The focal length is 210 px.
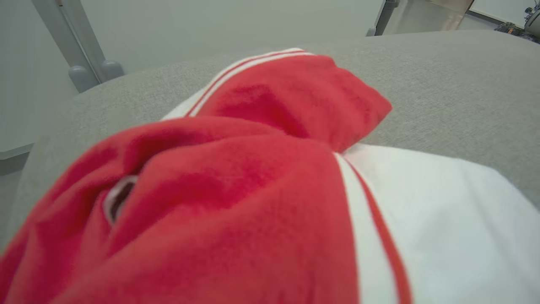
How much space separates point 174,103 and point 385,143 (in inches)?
7.18

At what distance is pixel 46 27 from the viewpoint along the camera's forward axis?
37.9 cm

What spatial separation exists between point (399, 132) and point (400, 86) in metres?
0.08

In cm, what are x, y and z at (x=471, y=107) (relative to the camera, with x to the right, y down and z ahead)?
(20.8, -4.5, 20.4)

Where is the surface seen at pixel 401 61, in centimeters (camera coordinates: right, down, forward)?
(17.2, -11.7, 26.4)

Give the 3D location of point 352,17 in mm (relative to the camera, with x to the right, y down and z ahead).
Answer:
(323, -518, 783)

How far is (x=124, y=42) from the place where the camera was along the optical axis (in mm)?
466

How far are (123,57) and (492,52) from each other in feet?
2.47

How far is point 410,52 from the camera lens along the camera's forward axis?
11.39 inches

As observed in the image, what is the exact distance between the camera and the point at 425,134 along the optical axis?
0.17 metres

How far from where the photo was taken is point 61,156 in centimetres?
15.6

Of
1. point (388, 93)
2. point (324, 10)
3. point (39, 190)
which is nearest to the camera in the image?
point (39, 190)

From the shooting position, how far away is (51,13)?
14.58 inches

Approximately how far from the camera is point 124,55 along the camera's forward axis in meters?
0.48

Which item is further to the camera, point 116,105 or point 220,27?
point 220,27

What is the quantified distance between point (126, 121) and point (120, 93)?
0.05 m

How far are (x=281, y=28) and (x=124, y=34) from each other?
441 mm

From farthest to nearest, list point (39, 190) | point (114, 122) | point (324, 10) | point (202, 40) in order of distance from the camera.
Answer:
point (324, 10) > point (202, 40) > point (114, 122) > point (39, 190)

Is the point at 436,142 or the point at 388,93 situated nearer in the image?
the point at 436,142

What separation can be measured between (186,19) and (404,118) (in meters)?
0.55

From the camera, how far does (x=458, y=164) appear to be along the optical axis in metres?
0.14

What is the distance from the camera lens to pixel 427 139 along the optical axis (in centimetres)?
16.4
